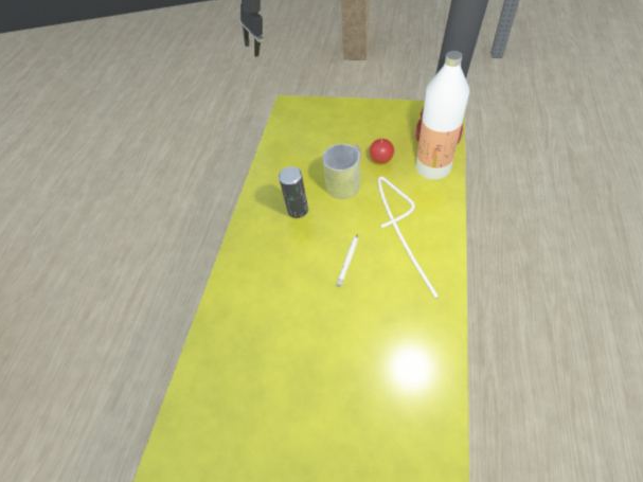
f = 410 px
Input: Do you think the can near [293, 192] or point [93, 399] is closer to the camera?
Output: the can near [293, 192]
Input: Tell me the distance between the camera and the mug near [342, 179]. Report lengths in centimeters.
Output: about 96.8 cm
Input: Report the depth value at point [163, 328]. Report lengths in centimeters.
Output: about 165.4 cm
Input: Say whether point [75, 390] sits closer to the lens than the bottle near [442, 119] does. Return a boolean.
Output: false
Input: Hey, which is nearer the camera, point [426, 174] or point [49, 371]?
Output: point [426, 174]
Input: Find the depth of point [209, 349]. Report lengths in centimeters.
Output: about 84.5 cm
Input: Can you tell how far point [445, 145] is from the camera (centimeters)?
Output: about 94.4 cm
